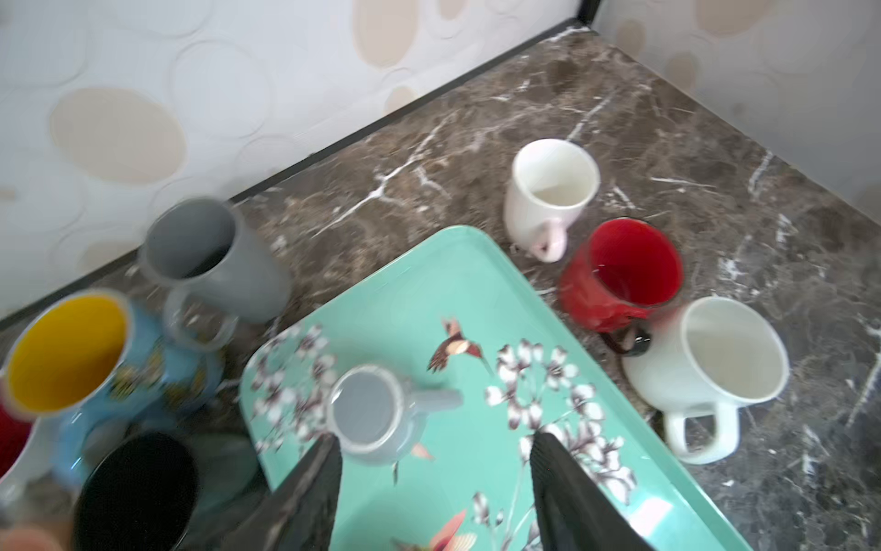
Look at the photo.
Still short of the grey mug near (203, 255) after the jaws advance 10 cm straight ahead? Answer: yes
If we only count the gripper's forward direction, how far is the red mug near (622, 276) from the fingertips (centimetres)? Tell me briefly. Answer: 25.0 cm along the approach axis.
Going 50 cm along the direction the fingers point: short of the tray near (457, 278) still? Answer: no
